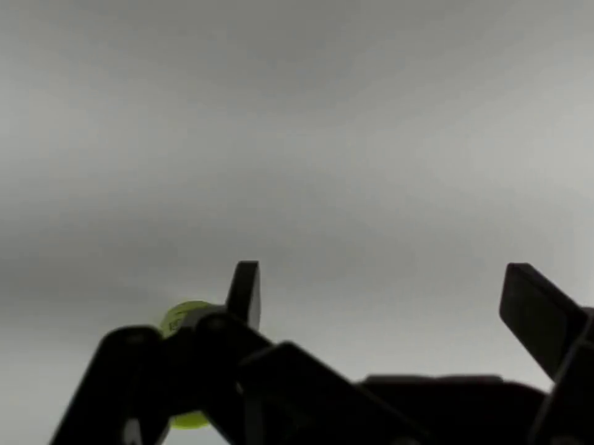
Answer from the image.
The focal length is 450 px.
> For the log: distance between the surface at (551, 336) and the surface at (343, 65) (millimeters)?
approx. 319 millimeters
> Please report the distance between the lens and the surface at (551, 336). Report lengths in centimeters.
approx. 13.0 centimeters
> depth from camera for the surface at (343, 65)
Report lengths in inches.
approx. 15.7 inches
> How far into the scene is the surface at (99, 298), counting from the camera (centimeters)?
approx. 48.0 centimeters
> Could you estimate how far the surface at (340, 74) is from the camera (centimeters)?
approx. 40.1 centimeters
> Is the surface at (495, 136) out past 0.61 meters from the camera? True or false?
false
